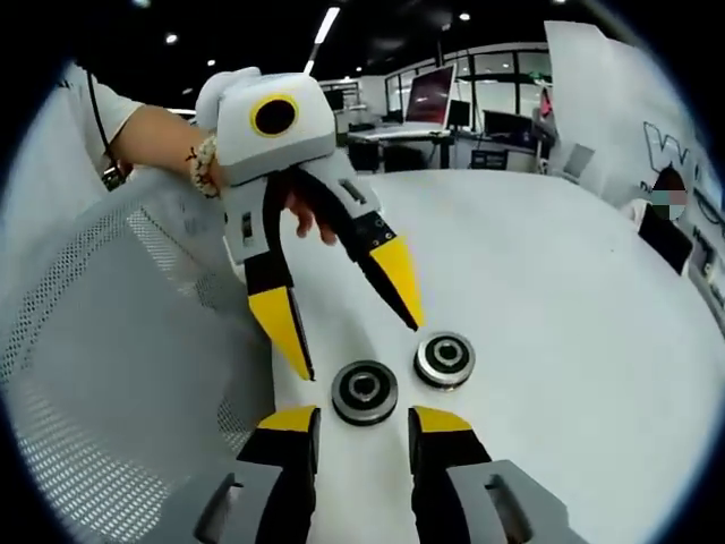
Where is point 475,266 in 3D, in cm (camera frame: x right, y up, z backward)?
(12.6, 2.6, -25.2)

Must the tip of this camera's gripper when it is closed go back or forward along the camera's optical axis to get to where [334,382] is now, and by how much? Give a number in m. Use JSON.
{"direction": "forward", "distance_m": 0.020}

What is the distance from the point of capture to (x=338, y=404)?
134mm

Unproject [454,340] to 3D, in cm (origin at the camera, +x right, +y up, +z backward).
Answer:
(6.4, -3.6, -15.9)

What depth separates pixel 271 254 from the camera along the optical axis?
11.8cm

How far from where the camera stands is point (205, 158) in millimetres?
155

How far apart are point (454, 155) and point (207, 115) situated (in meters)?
2.15

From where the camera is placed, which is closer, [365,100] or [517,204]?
[517,204]

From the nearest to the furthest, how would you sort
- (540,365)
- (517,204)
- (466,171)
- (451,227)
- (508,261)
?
(540,365)
(508,261)
(451,227)
(517,204)
(466,171)

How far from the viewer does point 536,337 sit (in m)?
0.17

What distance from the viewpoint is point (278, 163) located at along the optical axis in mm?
128

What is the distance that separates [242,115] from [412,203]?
349mm

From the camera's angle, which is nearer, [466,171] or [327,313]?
[327,313]

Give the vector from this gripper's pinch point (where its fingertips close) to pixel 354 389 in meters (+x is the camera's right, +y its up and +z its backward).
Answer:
(-0.011, 0.001, -0.013)

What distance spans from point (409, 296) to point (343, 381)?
6.9 cm

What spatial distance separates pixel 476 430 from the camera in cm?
12.5

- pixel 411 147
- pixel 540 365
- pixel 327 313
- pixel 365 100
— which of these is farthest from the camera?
pixel 365 100

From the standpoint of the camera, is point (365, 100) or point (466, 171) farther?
point (365, 100)

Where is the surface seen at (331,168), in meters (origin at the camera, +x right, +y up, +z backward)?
(-0.022, 0.079, -0.141)

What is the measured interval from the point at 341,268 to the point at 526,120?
3.25m

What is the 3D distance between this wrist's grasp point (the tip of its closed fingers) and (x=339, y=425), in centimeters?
3.6

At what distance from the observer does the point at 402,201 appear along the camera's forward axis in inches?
16.20

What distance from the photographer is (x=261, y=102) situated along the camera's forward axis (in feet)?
0.30

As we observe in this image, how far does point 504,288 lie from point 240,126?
26.5 centimetres

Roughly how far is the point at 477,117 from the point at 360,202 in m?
4.09

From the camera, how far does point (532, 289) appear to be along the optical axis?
217mm

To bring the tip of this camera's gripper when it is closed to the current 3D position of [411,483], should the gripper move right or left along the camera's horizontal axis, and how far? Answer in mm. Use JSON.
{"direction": "right", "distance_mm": 24}
